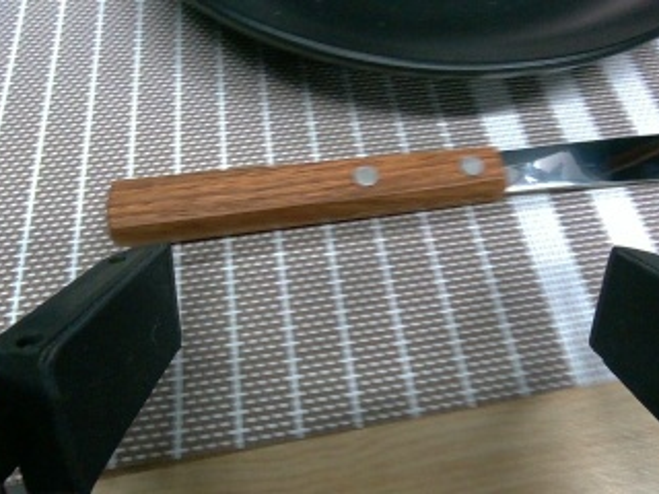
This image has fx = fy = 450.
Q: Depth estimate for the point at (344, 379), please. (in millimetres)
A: 101 millimeters.
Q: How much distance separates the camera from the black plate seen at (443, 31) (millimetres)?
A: 124 millimeters.
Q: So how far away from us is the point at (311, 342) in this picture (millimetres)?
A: 104 millimeters.
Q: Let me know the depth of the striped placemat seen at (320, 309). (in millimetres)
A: 108 millimeters.
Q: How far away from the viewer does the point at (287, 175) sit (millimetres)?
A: 110 millimeters.
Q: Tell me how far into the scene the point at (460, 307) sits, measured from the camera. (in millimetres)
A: 108 millimeters.
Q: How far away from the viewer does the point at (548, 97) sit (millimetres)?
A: 135 millimeters.
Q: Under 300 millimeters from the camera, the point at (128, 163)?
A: Yes.
